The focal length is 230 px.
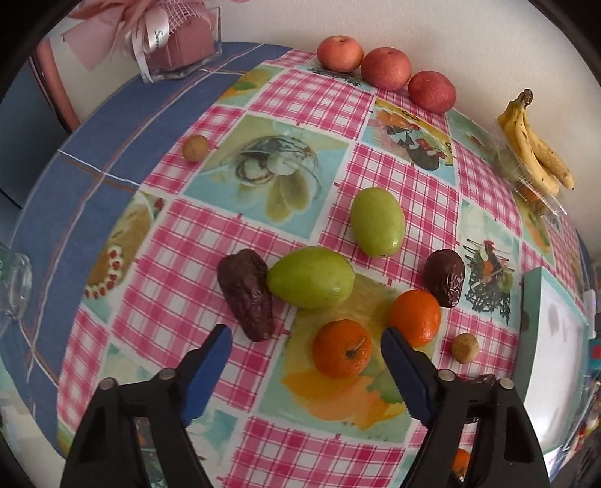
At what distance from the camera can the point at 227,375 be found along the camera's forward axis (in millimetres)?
130

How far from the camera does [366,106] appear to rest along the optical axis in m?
0.222

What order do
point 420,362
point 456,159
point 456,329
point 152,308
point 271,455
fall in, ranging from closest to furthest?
point 420,362
point 271,455
point 152,308
point 456,329
point 456,159

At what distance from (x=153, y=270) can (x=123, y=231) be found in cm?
5.3

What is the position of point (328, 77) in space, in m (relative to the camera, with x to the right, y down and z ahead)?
(0.034, -0.260, 0.241)

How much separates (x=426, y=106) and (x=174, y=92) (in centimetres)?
36.2

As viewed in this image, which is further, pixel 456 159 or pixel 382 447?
pixel 456 159

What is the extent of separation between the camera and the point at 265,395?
0.422 ft

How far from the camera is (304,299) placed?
12.5 cm

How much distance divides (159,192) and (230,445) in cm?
20.5

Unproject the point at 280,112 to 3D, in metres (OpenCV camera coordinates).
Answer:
(-0.025, -0.160, 0.204)

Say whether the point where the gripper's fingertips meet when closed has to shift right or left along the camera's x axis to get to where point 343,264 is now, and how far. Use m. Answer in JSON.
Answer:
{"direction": "right", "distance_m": 0.022}

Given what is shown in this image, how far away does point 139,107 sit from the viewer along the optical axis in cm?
20.3

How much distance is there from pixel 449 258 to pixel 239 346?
157 millimetres

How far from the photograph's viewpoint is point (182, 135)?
18.7cm

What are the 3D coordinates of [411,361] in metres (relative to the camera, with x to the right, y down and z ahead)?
(0.041, 0.038, 0.077)

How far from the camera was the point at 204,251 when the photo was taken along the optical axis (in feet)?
0.503

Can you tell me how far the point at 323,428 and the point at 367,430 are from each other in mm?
32

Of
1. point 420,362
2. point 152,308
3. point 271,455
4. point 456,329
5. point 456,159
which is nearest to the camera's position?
point 420,362

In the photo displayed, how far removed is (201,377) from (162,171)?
18.7cm

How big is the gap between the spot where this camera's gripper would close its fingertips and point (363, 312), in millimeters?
47

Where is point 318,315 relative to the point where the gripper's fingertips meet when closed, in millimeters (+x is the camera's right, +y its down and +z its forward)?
(9, -1, 19)

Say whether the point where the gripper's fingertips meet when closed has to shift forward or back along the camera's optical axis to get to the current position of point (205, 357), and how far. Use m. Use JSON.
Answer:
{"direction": "back", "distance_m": 0.055}

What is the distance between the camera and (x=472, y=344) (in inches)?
5.22

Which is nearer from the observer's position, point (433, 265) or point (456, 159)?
point (433, 265)

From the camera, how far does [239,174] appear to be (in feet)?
0.581

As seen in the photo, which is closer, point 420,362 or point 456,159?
point 420,362
